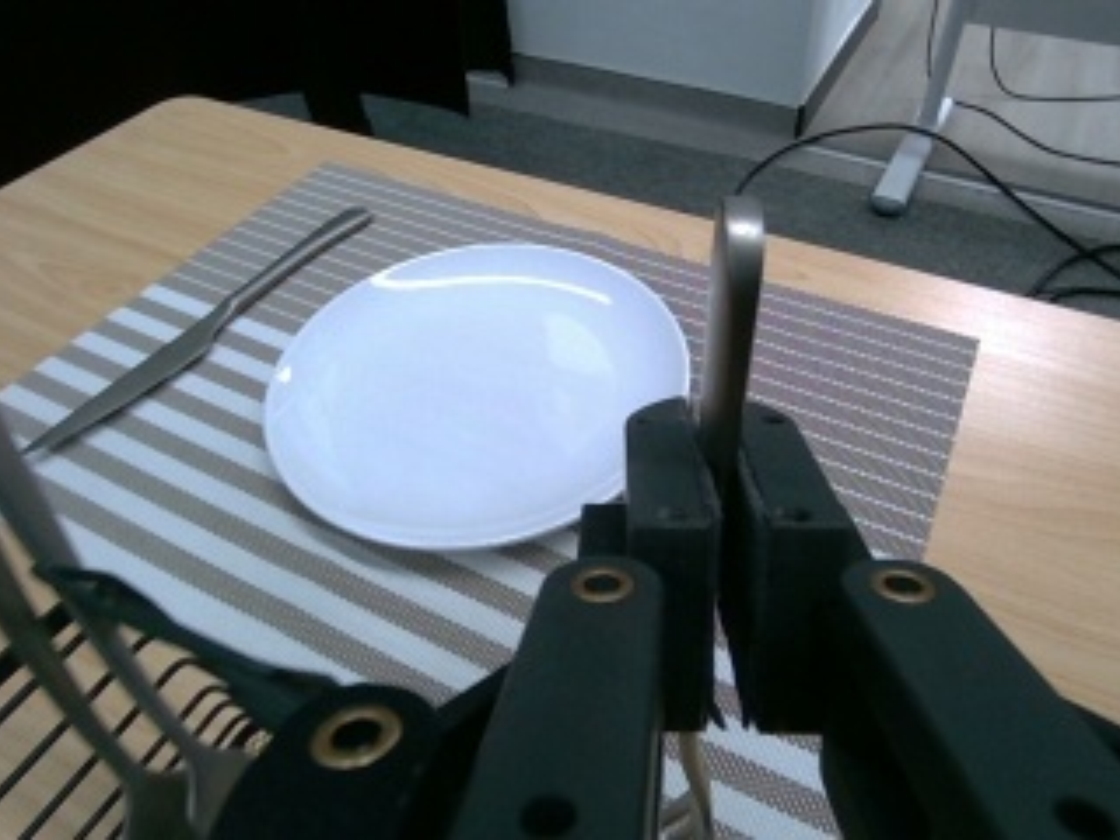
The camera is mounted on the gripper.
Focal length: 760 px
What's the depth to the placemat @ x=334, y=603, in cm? ~30.6 cm.
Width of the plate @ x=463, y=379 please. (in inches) ~7.5 in.
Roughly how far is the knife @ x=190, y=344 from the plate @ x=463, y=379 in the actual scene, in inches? ~6.1 in.
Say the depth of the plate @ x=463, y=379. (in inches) ~15.0 in.
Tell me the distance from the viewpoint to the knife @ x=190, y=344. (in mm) ~406 mm.
